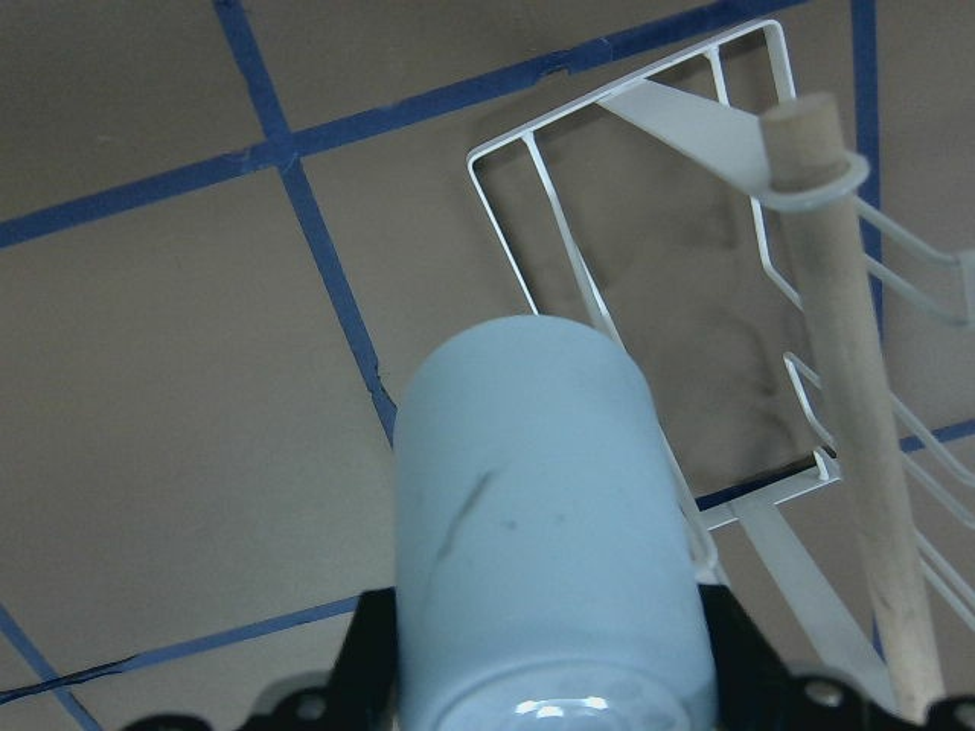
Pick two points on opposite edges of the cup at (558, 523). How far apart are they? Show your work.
Real size: about 6.4 cm
Edges: (395, 523), (684, 523)
Apparent size = 684 - 395 = 289 px
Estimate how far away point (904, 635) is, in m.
0.182
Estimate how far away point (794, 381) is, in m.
0.355
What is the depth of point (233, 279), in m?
0.310
